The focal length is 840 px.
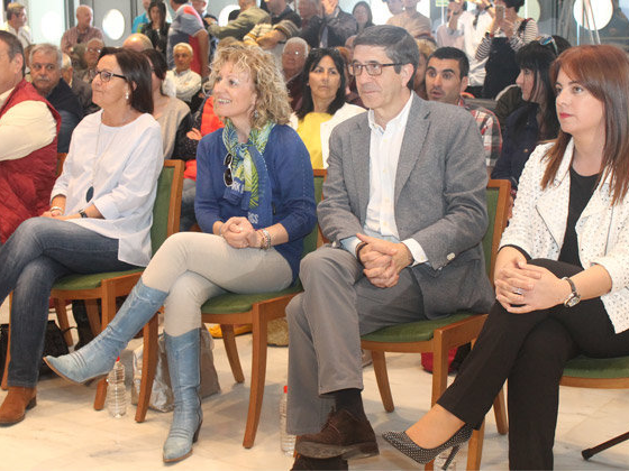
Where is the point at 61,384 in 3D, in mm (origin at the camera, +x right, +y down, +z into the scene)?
(-1049, 616, 3472)

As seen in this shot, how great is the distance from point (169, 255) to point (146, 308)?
19cm

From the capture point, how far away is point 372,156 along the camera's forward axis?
8.97 feet

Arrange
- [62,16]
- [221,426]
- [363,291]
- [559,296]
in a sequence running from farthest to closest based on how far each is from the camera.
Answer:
[62,16] → [221,426] → [363,291] → [559,296]

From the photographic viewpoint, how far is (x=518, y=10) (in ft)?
18.9

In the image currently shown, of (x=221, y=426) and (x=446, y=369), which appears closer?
(x=446, y=369)

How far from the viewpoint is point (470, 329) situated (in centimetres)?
255

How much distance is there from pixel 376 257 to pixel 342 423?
1.59 ft

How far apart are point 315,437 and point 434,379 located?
1.27 ft

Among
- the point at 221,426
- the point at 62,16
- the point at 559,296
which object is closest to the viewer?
the point at 559,296

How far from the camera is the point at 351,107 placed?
13.0 feet

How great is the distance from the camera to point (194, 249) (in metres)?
2.72

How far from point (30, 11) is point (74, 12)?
56cm

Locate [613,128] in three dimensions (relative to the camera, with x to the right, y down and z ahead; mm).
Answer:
(806, -289, 2275)

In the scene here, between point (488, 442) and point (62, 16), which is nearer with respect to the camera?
point (488, 442)

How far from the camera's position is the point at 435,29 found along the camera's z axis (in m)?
6.65

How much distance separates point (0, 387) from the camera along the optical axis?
3405 mm

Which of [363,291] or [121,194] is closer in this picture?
[363,291]

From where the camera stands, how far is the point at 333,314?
2.37 m

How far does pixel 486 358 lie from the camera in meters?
2.10

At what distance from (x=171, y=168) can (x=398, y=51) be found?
3.56ft

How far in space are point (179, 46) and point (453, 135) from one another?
4299mm

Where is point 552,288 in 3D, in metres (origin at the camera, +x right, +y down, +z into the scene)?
(0.59, 0.13, 2.09)
